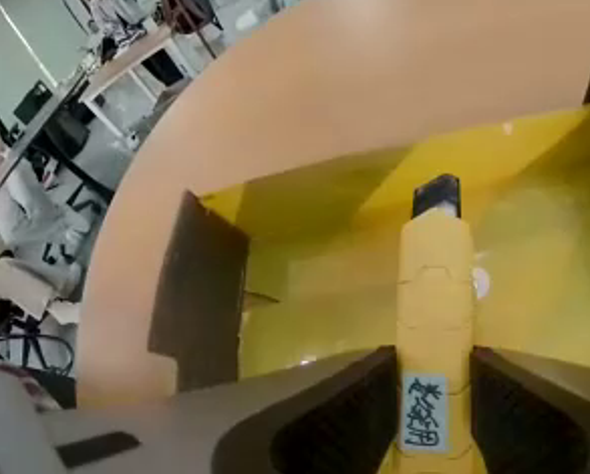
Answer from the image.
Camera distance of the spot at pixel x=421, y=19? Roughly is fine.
11 in
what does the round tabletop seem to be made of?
wood or wood laminate
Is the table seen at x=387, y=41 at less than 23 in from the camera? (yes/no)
yes
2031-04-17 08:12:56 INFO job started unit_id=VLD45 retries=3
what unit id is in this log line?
the unit id is VLD45.
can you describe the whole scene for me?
a gripper is holding a yellow tool with a black tip over an open box with a shiny yellow inside. the box sits on a light brown, rounded tabletop. behind it there's a messy room with desks, chairs and someone partly in view.
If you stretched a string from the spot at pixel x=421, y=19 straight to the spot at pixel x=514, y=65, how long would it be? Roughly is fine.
6 in
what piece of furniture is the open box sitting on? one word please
table
